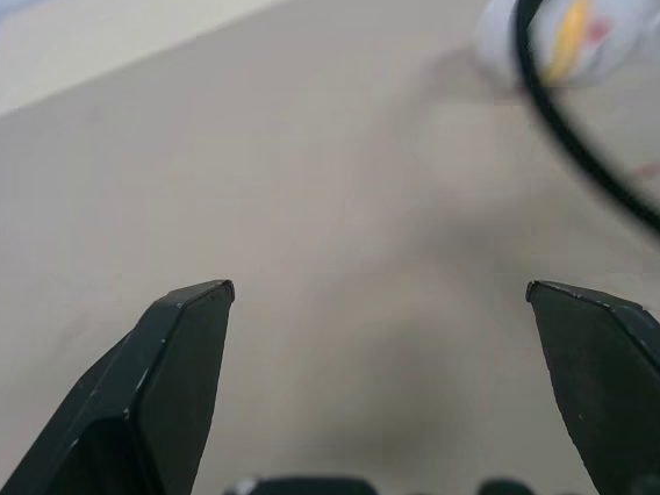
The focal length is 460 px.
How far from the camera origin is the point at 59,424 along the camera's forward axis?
0.059m

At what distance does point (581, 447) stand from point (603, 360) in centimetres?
1.8

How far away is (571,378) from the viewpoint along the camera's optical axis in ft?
0.273

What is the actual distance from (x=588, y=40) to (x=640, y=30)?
1.75 inches

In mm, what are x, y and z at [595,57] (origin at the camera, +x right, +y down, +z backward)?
(112, -80, -189)

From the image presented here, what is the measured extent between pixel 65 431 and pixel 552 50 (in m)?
0.206

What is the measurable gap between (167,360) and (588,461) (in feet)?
0.237

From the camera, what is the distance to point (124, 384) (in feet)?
0.205

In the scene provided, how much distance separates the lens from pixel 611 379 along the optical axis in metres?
0.071

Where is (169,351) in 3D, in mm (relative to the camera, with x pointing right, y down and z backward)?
(-24, 16, -68)

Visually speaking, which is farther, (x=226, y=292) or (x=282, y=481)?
(x=226, y=292)

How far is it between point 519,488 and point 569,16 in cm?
18.9

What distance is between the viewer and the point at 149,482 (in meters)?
0.063

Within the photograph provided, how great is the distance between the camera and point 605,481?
72 mm

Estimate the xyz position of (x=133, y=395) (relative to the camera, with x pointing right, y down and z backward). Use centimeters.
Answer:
(-2.6, 2.0, -6.1)

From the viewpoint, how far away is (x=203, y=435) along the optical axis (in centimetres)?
8.1

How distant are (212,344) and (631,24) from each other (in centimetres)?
20.9

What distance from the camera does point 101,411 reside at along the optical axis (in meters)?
0.059

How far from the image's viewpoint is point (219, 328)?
3.65 inches
